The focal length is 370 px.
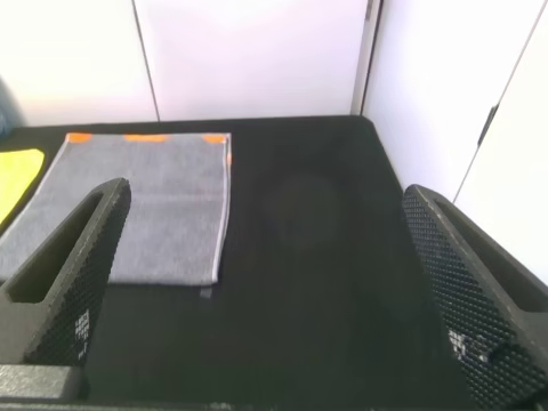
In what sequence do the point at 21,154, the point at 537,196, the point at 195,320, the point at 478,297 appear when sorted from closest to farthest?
1. the point at 478,297
2. the point at 537,196
3. the point at 195,320
4. the point at 21,154

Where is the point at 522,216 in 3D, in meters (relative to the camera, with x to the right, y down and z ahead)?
(0.221, 0.010, 0.355)

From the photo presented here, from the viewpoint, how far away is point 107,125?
0.743 m

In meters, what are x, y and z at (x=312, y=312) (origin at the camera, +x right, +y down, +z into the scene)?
(0.043, 0.123, 0.432)

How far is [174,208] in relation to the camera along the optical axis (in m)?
0.551

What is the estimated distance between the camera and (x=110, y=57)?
698 millimetres

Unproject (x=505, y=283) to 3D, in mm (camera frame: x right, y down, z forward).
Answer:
(54, 19, 93)

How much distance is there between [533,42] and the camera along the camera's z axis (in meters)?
0.335

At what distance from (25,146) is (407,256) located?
0.716 meters

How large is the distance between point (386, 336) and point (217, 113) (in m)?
0.569

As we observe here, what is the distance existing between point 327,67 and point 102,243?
0.741 meters

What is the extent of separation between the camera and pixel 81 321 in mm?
83

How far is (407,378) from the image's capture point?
1.242ft

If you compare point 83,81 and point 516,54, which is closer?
point 516,54

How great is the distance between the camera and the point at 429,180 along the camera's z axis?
1.720ft

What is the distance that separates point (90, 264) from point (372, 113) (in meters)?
0.722

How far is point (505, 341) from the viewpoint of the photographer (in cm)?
8.1

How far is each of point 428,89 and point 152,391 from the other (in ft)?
1.639

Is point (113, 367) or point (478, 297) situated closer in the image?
point (478, 297)

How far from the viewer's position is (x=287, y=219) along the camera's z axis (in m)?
0.548

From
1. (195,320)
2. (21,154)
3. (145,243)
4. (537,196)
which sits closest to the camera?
(537,196)

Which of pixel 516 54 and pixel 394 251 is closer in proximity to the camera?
pixel 516 54

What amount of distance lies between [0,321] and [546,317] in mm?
110
